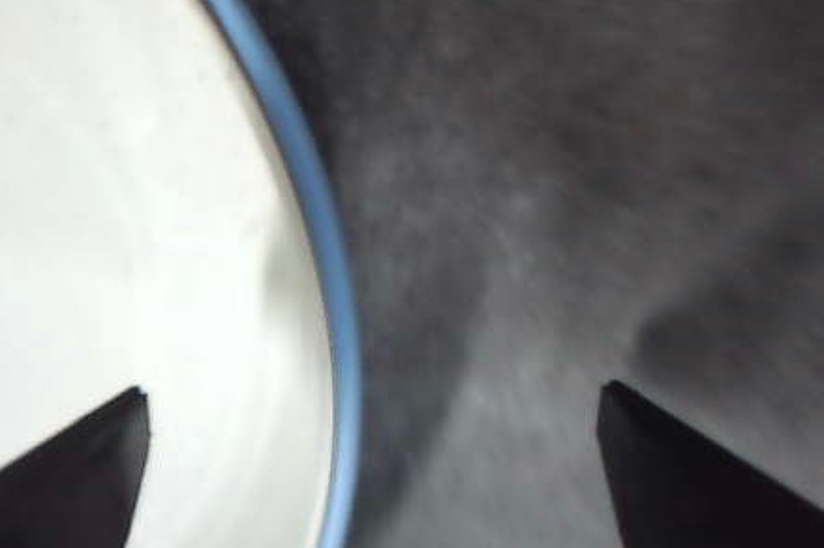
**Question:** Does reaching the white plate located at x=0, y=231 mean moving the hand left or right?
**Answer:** left

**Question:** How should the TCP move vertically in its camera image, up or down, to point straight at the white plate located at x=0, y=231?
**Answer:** up

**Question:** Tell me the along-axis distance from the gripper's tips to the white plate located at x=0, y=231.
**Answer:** approx. 3.9 cm

